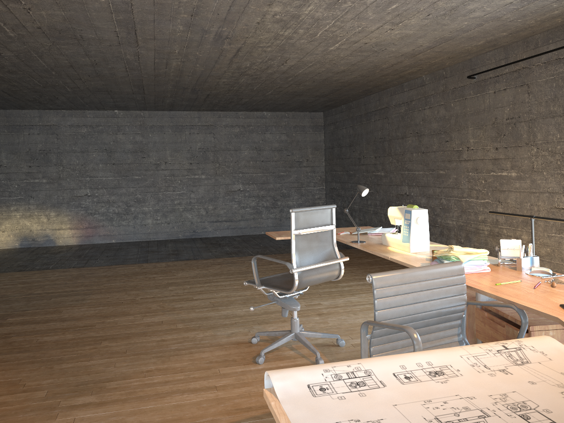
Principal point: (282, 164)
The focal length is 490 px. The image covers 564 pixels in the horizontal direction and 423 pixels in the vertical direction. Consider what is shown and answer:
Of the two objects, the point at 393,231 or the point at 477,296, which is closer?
the point at 477,296

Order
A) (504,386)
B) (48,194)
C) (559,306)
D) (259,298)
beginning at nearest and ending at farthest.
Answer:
(504,386) → (559,306) → (259,298) → (48,194)

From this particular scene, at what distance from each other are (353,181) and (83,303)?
18.2 ft

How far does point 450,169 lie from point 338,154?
386 cm

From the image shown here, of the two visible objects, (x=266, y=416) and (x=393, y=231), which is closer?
(x=266, y=416)

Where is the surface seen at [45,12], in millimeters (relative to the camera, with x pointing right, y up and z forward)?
(-1820, 1164, 3741)

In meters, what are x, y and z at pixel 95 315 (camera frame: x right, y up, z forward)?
(-1.68, -1.36, 4.36)

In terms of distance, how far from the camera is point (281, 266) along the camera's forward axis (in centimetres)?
636

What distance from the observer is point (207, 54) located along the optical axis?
5173 millimetres

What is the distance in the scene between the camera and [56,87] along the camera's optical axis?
6.90 m

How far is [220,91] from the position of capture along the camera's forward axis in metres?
7.61

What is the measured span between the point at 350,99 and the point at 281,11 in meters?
5.17

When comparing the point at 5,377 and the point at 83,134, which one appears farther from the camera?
the point at 83,134

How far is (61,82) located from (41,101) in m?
1.88

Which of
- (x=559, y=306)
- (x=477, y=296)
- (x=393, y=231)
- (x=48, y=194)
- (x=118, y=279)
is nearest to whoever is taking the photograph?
(x=559, y=306)

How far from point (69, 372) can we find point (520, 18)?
4.40 metres

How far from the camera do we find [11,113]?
9.13m

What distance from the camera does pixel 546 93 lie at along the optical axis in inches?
181

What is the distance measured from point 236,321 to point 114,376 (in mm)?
1247

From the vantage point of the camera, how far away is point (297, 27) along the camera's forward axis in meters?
4.27

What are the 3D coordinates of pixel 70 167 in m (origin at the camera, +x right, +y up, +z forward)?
(-4.08, -0.06, 9.38)

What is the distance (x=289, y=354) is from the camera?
3.32m

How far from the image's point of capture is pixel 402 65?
236 inches
